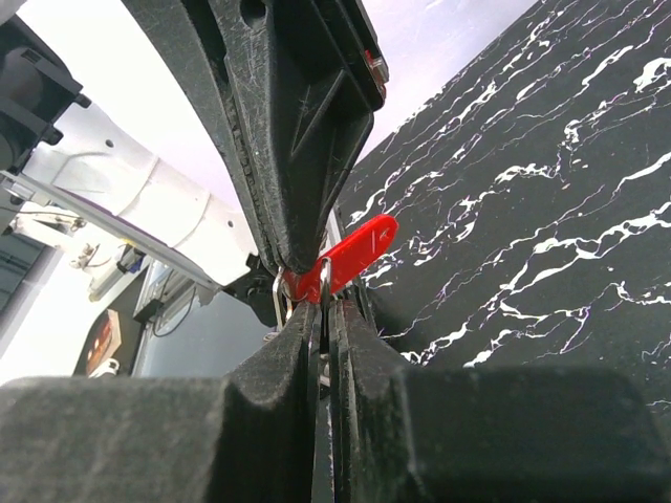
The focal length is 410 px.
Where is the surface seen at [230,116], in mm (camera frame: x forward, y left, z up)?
(131, 34, 44)

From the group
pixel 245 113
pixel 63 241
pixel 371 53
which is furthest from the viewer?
pixel 63 241

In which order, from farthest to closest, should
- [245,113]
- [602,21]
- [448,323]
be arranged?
[602,21] > [448,323] > [245,113]

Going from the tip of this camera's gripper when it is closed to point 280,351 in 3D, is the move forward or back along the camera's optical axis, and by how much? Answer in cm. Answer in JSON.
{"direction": "back", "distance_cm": 5.4}

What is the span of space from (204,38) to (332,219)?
0.51 metres

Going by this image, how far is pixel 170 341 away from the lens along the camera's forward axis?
824mm

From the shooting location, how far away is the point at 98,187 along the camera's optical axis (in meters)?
0.33

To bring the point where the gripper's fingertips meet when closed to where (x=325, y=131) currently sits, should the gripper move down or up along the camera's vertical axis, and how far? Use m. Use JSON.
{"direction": "up", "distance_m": 0.065}

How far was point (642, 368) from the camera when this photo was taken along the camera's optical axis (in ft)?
0.86

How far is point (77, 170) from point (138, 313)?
72.9cm

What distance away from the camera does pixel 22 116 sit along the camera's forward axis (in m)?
0.28

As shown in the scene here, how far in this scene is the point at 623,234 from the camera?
1.033 ft

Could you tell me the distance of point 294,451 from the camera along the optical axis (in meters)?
0.07

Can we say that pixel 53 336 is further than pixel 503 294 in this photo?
Yes

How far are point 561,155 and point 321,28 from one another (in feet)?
1.10

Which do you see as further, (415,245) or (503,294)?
(415,245)

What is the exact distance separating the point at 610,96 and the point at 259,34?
40.4 centimetres

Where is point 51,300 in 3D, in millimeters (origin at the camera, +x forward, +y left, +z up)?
(1369, 954, -150)

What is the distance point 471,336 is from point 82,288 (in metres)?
1.37

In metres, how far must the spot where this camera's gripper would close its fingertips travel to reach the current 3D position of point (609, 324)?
0.25

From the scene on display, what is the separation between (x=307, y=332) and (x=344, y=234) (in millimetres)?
480

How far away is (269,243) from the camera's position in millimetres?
133

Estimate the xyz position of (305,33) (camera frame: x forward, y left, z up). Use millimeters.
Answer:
(143, 11, 78)

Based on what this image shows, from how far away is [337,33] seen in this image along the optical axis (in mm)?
150

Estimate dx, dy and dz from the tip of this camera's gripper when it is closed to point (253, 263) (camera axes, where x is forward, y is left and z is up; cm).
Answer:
(24.1, 7.0, 0.9)

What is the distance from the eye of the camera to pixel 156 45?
0.437ft
